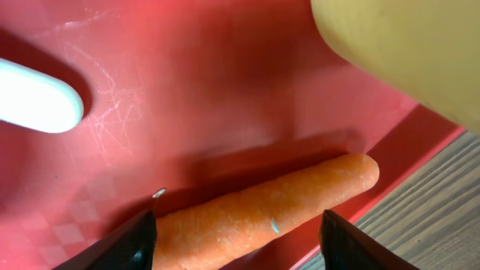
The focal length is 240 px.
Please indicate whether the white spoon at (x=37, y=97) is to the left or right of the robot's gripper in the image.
Left
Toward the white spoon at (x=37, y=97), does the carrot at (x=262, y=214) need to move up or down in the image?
Up
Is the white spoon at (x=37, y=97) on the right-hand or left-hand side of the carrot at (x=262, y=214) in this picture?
Left
